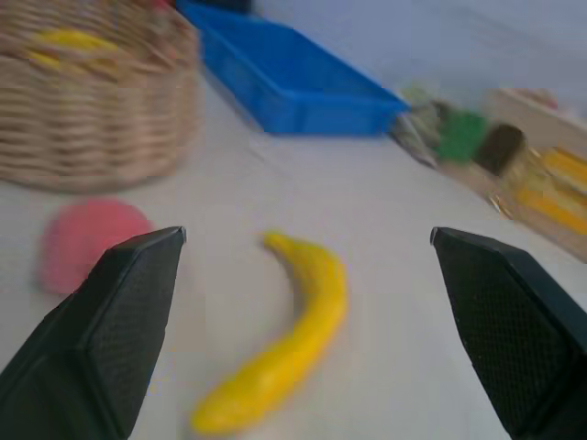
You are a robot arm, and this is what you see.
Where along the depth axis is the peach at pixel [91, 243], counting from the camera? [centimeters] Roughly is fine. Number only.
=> 18
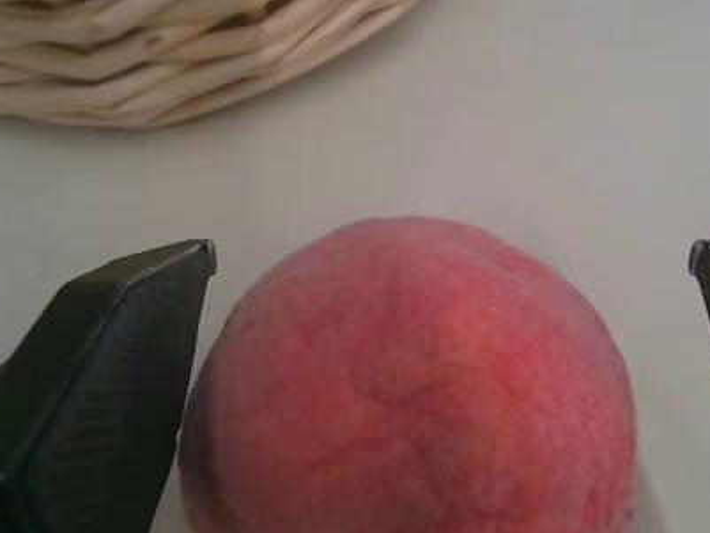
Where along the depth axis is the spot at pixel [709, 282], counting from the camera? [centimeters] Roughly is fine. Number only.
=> 9
